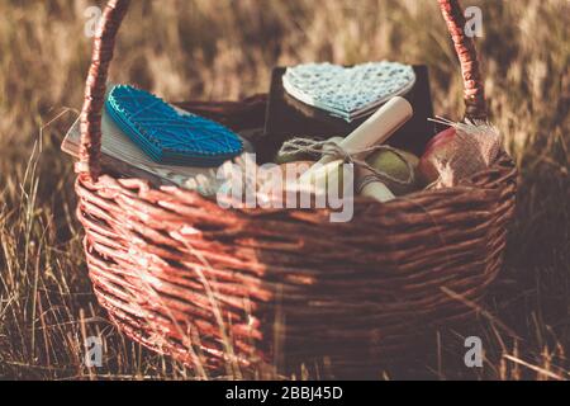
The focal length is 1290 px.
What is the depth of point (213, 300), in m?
1.179
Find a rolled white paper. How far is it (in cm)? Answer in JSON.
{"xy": [371, 131], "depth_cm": 132.5}
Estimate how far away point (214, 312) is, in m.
1.186
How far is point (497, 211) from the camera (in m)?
1.232
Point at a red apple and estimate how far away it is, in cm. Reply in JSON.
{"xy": [436, 155], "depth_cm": 130.2}
